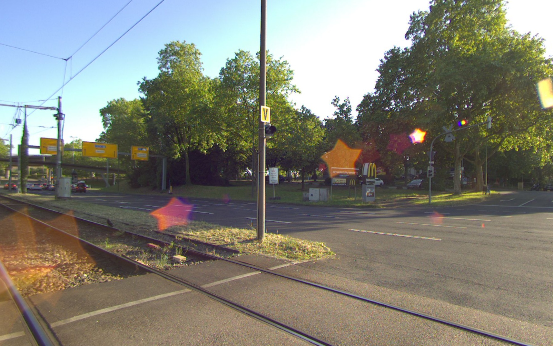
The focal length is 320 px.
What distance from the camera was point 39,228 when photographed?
35.4 ft

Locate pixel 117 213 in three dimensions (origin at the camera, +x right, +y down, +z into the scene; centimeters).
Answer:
(-722, 176, 1437)

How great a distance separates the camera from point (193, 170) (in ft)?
173

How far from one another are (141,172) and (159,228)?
53.2 metres

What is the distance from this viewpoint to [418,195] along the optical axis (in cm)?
3332

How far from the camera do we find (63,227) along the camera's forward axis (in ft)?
37.2

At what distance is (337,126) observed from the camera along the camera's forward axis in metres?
30.7

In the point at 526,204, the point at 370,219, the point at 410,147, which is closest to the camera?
the point at 370,219

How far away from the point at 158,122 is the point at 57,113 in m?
21.0

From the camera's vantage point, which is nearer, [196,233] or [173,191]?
[196,233]

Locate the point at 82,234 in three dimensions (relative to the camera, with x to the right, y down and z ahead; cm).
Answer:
(-610, 185, 987)

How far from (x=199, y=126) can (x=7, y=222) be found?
84.2 feet

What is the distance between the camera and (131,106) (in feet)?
223

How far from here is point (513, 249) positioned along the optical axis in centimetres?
785

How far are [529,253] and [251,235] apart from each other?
270 inches

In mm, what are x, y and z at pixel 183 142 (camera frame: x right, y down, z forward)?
(-14210, -4504, 48592)

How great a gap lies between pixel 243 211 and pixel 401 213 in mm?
8993

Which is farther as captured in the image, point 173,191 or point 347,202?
point 173,191

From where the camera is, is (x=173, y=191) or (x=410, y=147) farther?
(x=173, y=191)

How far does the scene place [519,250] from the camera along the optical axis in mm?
7765

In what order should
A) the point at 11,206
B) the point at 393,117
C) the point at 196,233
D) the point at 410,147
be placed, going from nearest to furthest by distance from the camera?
the point at 196,233 → the point at 11,206 → the point at 393,117 → the point at 410,147

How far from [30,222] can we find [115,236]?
522 centimetres

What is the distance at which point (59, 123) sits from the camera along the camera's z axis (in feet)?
84.9
